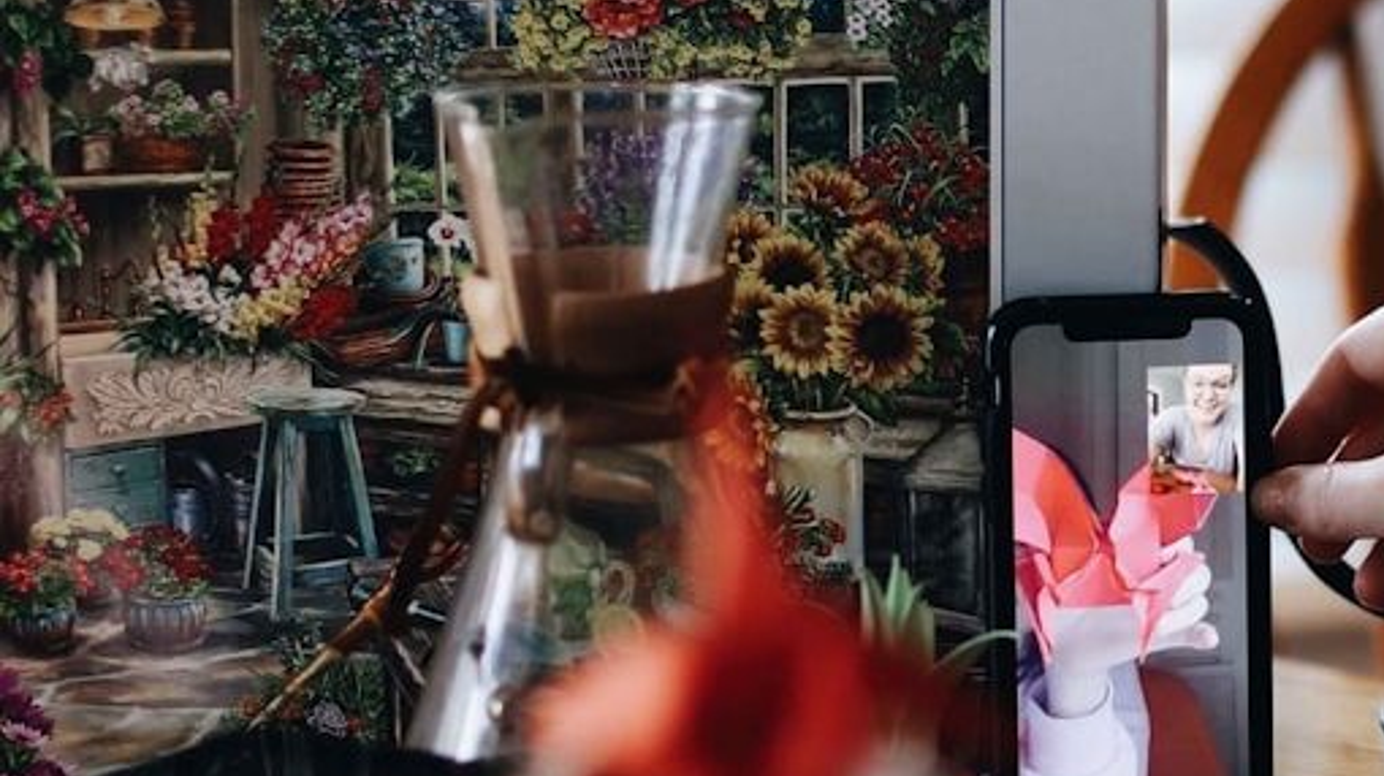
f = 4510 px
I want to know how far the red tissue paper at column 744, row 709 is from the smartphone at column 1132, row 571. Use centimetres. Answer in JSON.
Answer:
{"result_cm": 43}
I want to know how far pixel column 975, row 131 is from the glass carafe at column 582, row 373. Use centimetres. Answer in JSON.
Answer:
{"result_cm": 18}
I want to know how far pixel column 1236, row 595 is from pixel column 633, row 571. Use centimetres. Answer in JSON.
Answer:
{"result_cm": 20}
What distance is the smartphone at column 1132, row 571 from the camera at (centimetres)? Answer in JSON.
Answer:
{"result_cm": 130}
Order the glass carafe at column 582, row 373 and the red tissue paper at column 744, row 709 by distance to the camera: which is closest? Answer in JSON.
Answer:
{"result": "red tissue paper"}
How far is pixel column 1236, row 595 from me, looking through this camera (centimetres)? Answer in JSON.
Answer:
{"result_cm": 131}
